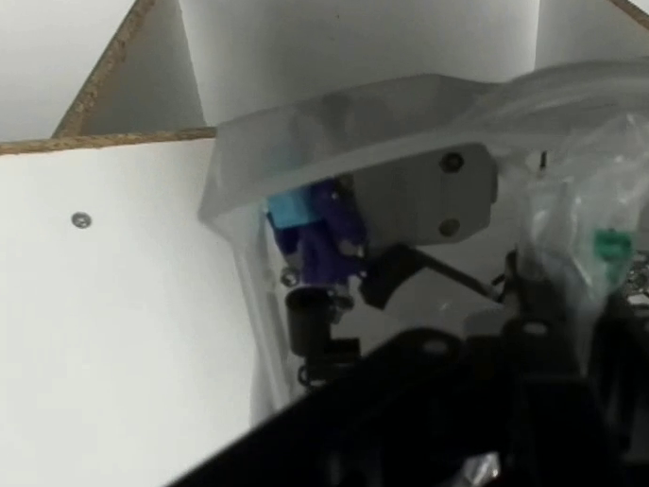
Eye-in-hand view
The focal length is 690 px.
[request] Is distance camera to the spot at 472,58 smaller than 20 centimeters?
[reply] no
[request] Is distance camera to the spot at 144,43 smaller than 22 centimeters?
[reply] no
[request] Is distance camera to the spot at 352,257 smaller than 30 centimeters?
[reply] yes
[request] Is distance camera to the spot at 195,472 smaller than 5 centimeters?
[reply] no
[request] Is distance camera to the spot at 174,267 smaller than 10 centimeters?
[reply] no
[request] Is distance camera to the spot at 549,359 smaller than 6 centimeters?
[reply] no
